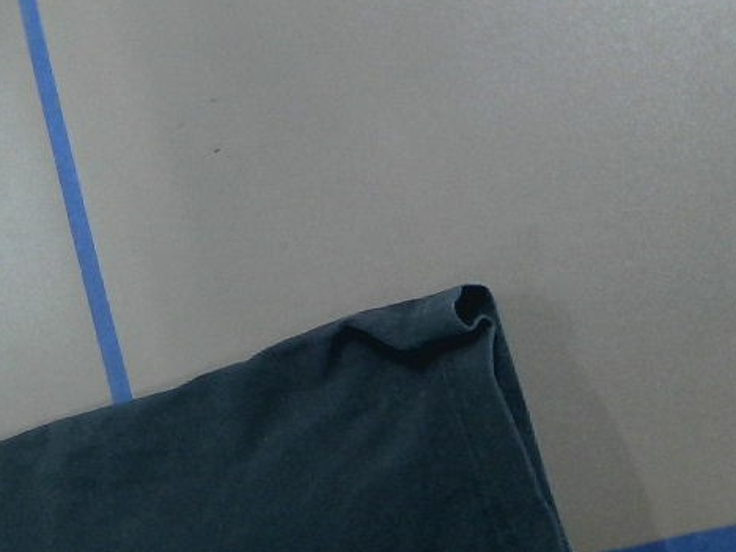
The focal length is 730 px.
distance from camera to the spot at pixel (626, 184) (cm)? 23.9 centimeters.
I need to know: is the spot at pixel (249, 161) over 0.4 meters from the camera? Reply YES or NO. NO.
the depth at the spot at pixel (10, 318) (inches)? 12.8 inches.
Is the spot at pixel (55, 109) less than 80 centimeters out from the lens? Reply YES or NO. YES.
